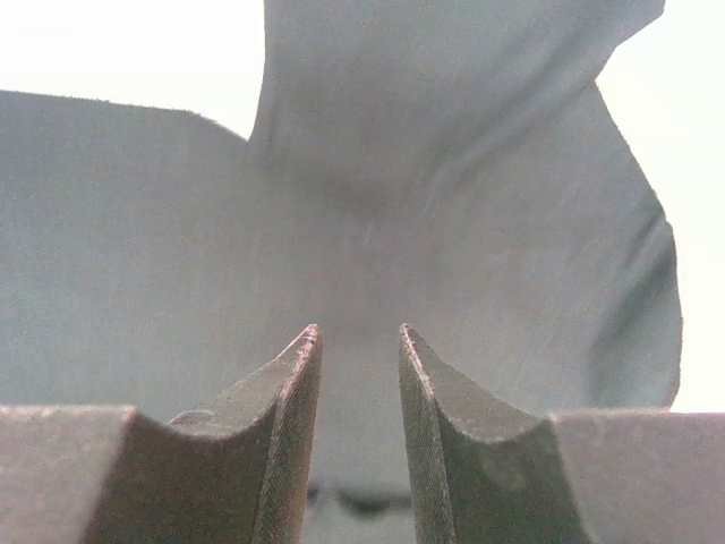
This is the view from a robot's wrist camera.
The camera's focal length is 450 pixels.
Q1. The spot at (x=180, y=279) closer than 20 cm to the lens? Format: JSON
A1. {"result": false}

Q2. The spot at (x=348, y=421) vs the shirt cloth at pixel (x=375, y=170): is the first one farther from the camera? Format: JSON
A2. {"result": true}

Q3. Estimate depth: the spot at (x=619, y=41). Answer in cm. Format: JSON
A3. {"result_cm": 19.8}

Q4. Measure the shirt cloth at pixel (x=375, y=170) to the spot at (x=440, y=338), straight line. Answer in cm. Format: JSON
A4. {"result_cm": 10.2}

